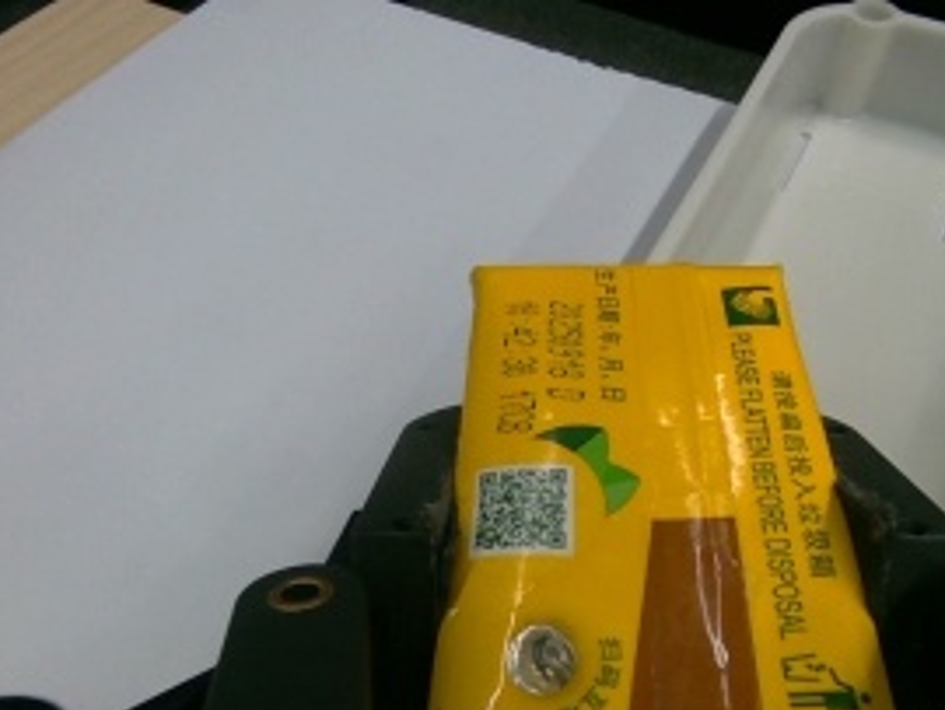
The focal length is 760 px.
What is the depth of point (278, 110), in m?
0.285
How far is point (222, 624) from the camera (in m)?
0.184
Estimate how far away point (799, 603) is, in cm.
7.7
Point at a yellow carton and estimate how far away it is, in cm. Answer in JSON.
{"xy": [663, 673], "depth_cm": 7.3}
